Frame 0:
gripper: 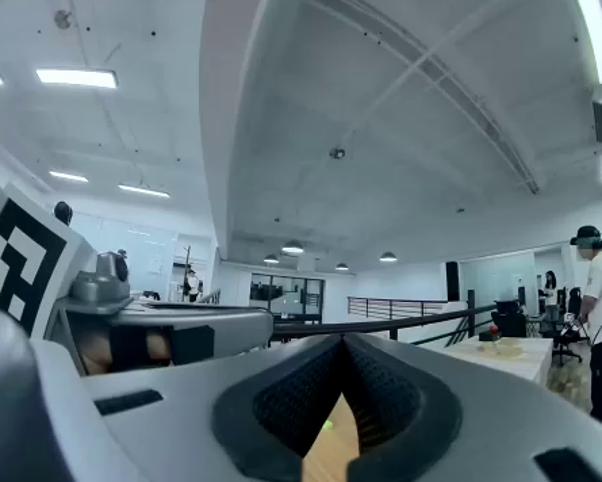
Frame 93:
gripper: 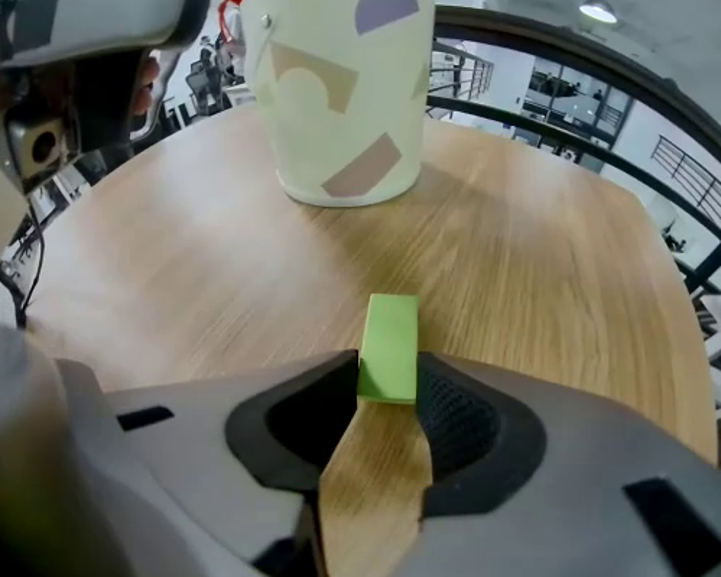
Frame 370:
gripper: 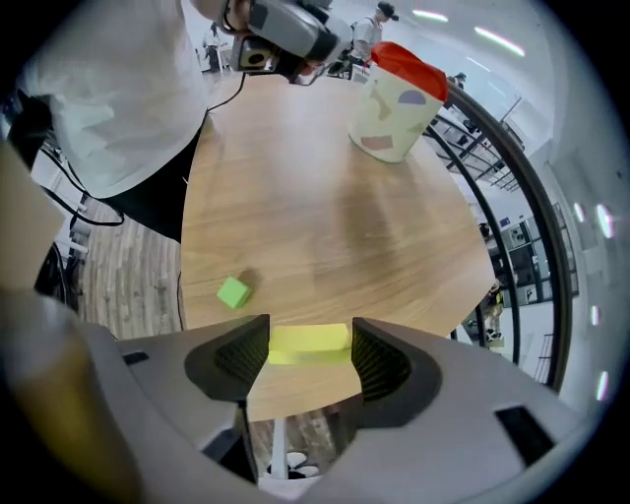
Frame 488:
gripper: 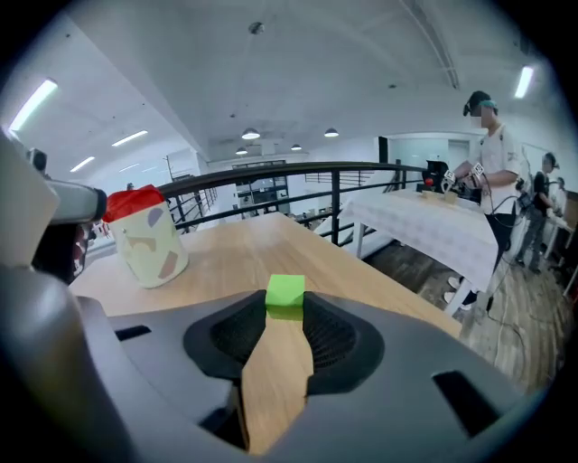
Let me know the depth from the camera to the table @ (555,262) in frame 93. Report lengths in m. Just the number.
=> 0.16
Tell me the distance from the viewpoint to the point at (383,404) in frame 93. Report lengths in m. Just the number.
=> 0.12
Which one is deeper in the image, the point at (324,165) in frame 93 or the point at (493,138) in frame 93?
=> point at (493,138) in frame 93
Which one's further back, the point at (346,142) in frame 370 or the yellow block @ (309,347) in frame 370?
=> point at (346,142) in frame 370
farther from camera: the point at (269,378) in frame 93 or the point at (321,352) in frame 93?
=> point at (321,352) in frame 93
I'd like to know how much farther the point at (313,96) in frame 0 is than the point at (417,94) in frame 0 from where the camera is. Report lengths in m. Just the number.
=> 0.41
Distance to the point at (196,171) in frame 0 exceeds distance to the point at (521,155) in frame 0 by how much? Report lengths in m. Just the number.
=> 2.37
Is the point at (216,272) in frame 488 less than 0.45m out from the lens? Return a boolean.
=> True
